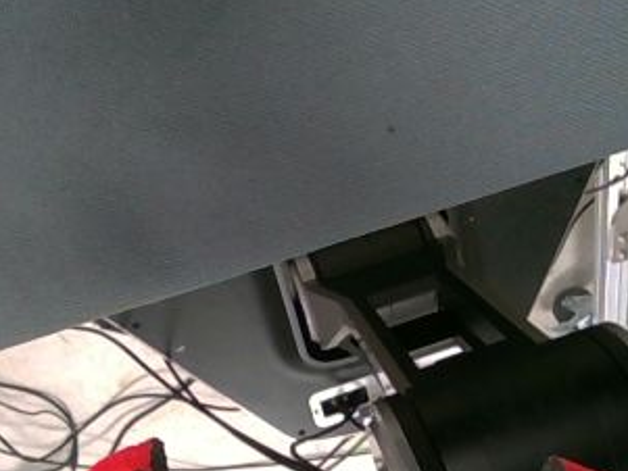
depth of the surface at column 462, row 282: 29 inches.
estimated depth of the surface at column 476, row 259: 37 inches.
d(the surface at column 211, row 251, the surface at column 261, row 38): 2 inches.
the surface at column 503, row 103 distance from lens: 8 inches.
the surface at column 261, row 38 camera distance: 7 inches.
